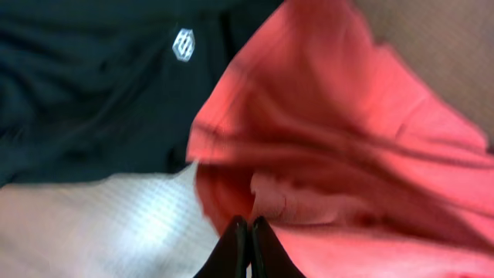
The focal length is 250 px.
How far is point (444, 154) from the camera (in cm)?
23.3
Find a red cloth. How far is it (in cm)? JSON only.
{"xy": [335, 153], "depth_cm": 22.2}
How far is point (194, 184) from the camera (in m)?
0.23
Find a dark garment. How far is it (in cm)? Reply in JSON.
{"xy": [103, 97], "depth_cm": 20.5}
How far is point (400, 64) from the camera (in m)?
0.23
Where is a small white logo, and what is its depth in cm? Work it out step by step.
Pixel: (184, 45)
Edges: (178, 59), (191, 29)
Span in the image = sqrt((191 - 178)^2 + (59 - 29)^2) = 33 px
True span: about 2.4 cm
Depth = focal length * true span / span in the image = 250 * 2.4 / 33 = 18.2 cm
